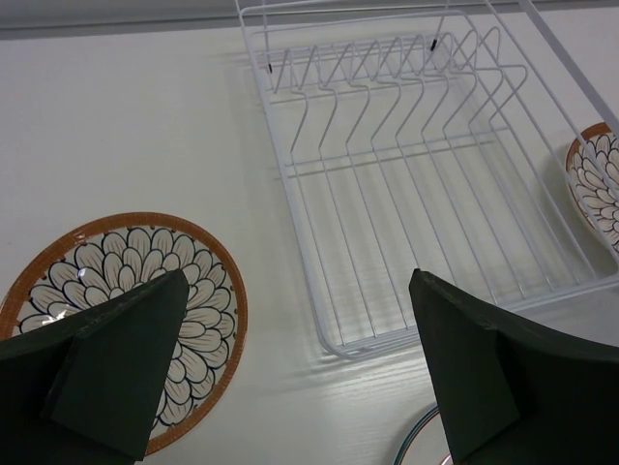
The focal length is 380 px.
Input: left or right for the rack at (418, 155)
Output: right
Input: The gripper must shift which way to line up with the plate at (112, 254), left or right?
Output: left
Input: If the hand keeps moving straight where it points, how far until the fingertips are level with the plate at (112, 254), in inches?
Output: 5.3
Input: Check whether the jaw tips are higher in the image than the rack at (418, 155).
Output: no
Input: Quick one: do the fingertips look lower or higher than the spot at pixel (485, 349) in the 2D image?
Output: higher
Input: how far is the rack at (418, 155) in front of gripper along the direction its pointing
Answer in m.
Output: 0.278
